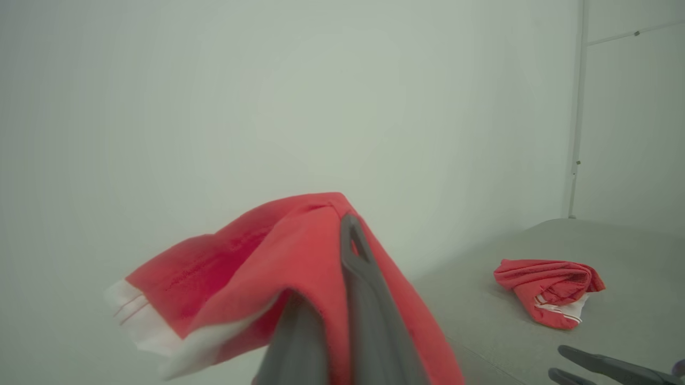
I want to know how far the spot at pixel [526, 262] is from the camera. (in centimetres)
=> Around 55.4 centimetres.
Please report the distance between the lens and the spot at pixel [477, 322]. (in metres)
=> Around 0.520 metres.
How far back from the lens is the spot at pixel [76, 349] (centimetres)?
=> Close to 43.2 centimetres.
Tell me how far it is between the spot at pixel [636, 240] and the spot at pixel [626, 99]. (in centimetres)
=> Around 58.5 centimetres.
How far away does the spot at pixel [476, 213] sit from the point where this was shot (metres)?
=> 1.052 metres.
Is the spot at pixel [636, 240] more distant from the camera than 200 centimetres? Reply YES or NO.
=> NO
